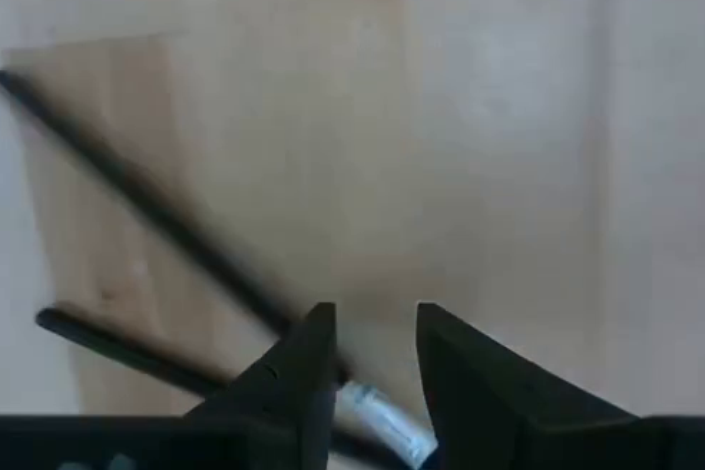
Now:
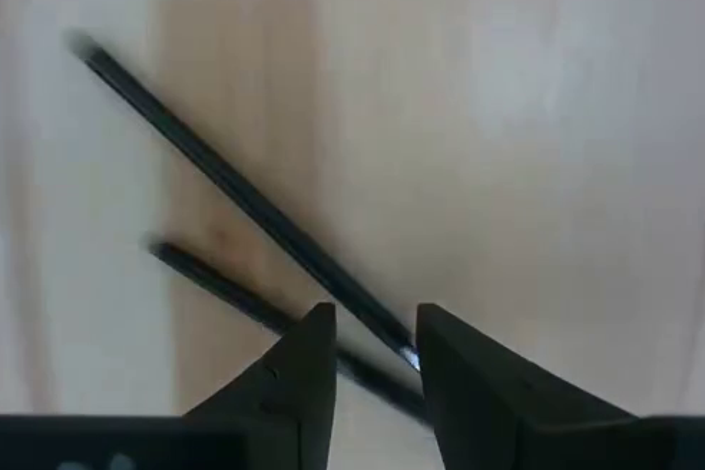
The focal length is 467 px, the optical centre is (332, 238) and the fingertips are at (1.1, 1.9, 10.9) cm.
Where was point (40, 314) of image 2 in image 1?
out of view
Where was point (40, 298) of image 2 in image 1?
out of view
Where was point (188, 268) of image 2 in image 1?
[79, 335]
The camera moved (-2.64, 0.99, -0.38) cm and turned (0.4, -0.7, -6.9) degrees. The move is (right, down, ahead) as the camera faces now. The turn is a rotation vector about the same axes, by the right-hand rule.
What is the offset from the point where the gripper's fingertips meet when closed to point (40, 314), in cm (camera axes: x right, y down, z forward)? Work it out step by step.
Match in image 1: out of view, so can't triangulate
Depth ≈ 12.7 cm
Right of the camera = (x - centre x) · depth / focal length = (40 - 332) · 12.7 / 467 = -7.9 cm
Down from the camera = (y - centre y) · depth / focal length = (314 - 238) · 12.7 / 467 = 2.1 cm
Offset = (right, down, depth) - fingertips = (-7.9, 2.1, 12.7) - (1.1, 1.9, 10.9) = (-9.0, 0.2, 1.8) cm
Between the fingers? no
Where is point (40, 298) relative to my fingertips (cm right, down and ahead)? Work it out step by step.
Match in image 1: out of view, so can't triangulate
Depth ≈ 12.6 cm
Right of the camera = (x - centre x) · depth / focal length = (40 - 332) · 12.6 / 467 = -7.9 cm
Down from the camera = (y - centre y) · depth / focal length = (298 - 238) · 12.6 / 467 = 1.6 cm
Offset = (right, down, depth) - fingertips = (-7.9, 1.6, 12.6) - (1.1, 1.9, 10.9) = (-9.0, -0.3, 1.7) cm
Between the fingers? no
